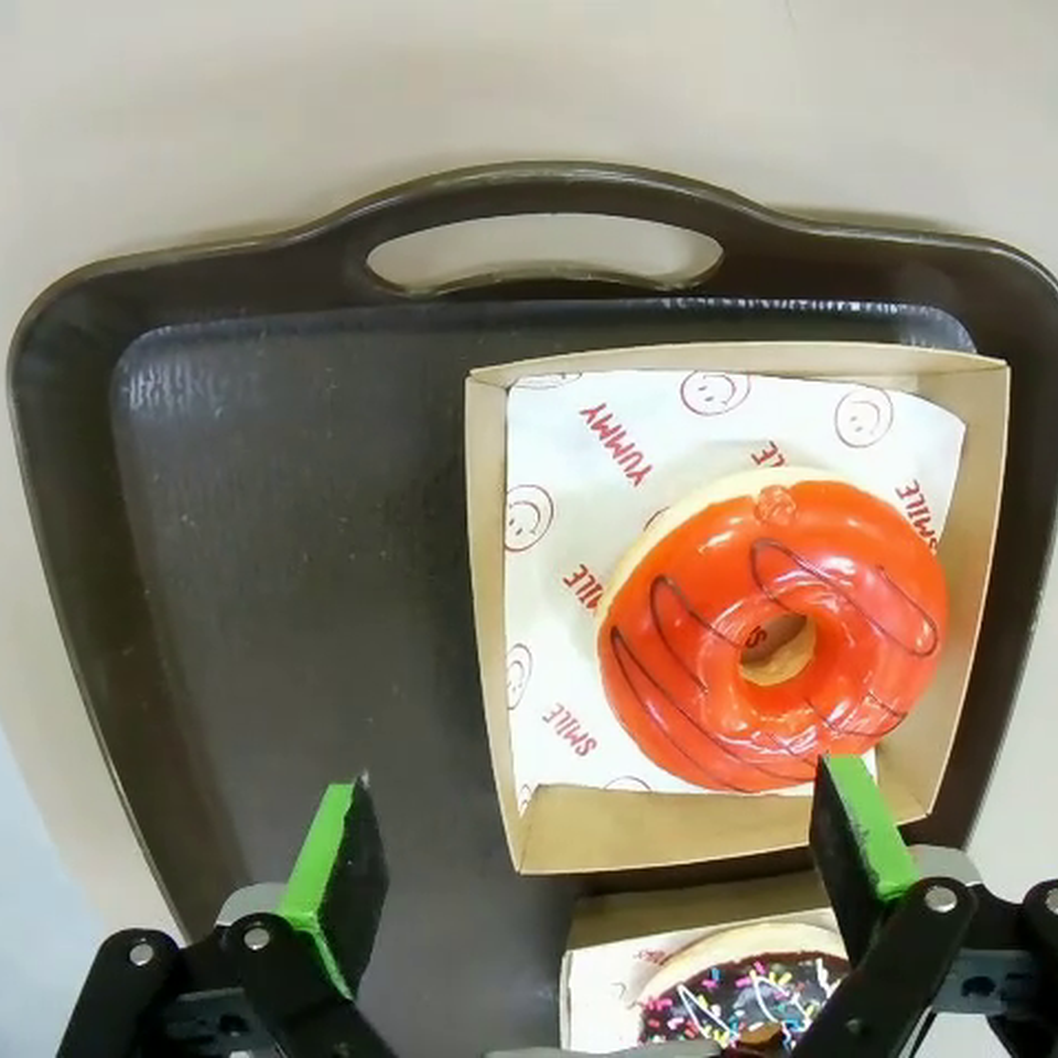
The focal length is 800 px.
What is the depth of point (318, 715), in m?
0.236
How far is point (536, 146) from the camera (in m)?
0.182
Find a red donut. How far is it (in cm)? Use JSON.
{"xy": [792, 545], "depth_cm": 18.1}
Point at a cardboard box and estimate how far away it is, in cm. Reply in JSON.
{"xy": [571, 827], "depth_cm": 23.7}
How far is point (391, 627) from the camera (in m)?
0.226
